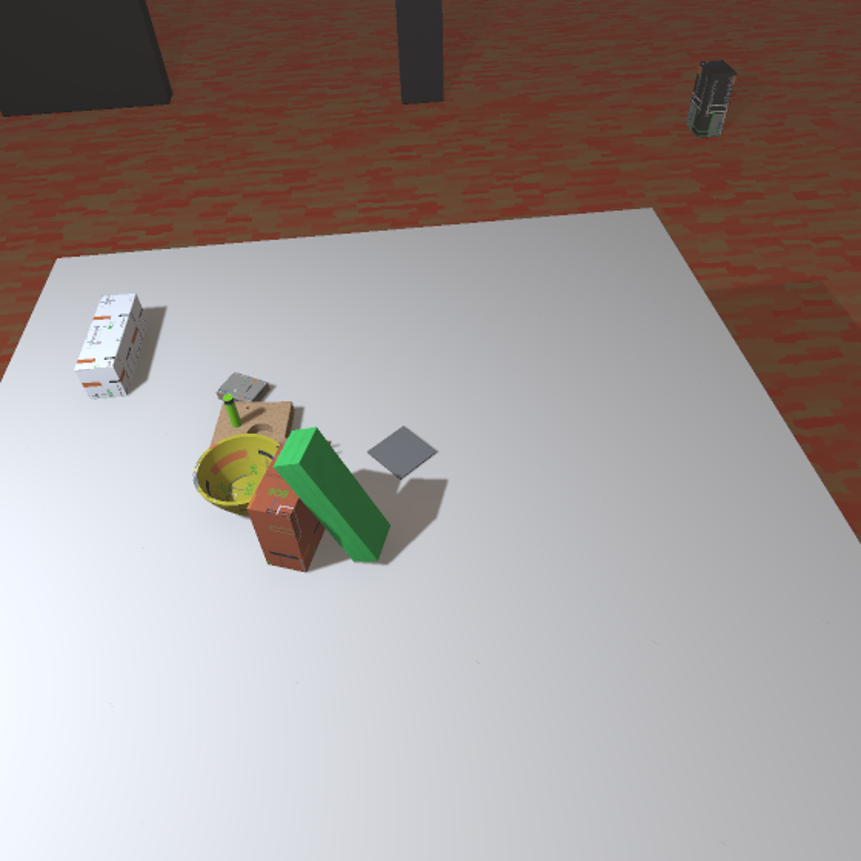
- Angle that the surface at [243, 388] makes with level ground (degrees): 0
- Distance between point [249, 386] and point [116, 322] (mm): 222
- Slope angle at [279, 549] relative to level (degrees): 90
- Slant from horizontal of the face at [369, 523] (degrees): 66
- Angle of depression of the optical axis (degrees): 47
